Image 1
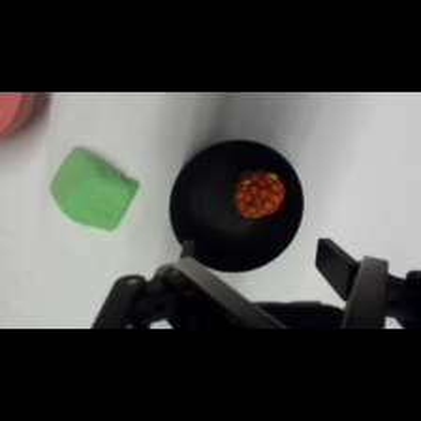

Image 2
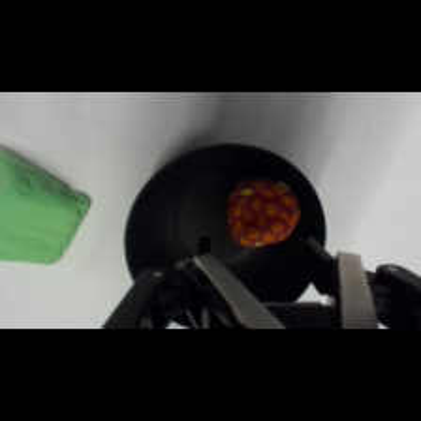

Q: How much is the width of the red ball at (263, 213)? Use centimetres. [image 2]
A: The red ball at (263, 213) has a width of 6.2 cm.
